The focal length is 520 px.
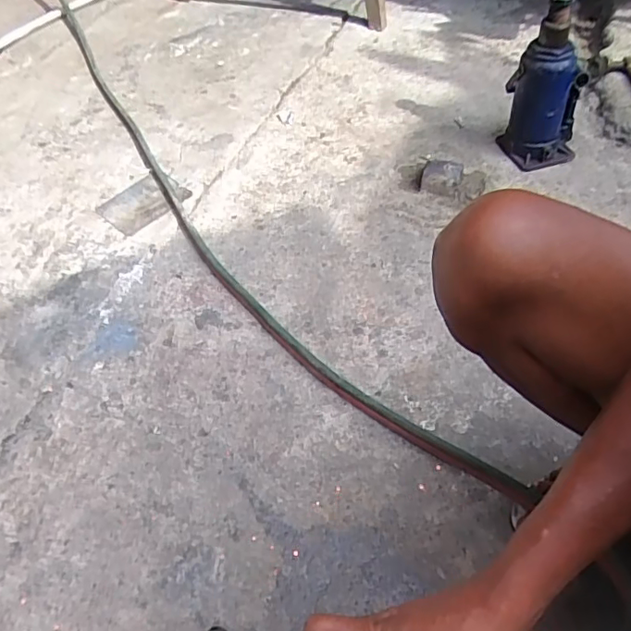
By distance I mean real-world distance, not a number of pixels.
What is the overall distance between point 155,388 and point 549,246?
1.851ft

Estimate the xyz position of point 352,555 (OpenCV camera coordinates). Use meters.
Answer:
(0.041, 0.266, 0.583)

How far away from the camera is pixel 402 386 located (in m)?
0.71

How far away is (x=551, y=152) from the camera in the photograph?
95.8 centimetres

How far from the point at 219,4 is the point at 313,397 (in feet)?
4.51

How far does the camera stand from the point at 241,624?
0.55m

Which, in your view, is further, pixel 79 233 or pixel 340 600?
pixel 79 233

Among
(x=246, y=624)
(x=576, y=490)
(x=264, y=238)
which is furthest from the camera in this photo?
(x=264, y=238)

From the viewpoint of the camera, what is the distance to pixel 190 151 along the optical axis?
108.0cm

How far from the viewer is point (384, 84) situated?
1.21 meters

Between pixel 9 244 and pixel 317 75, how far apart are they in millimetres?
782

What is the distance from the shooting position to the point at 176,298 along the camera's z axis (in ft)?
2.75

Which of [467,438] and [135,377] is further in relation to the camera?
[135,377]

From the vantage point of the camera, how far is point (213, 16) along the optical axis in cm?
153.5

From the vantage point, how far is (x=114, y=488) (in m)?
0.66

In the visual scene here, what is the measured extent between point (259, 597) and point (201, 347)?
13.65 inches

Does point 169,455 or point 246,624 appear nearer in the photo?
point 246,624

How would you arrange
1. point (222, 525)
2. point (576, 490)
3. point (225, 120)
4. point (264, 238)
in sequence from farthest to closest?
point (225, 120)
point (264, 238)
point (222, 525)
point (576, 490)

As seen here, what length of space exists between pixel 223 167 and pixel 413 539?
0.76m

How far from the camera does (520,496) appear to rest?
57.9cm

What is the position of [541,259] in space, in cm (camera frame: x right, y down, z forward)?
(15.3, -3.8, 35.0)

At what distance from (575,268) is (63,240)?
0.86 metres

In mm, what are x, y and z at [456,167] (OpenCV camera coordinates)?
(260, -272, 956)
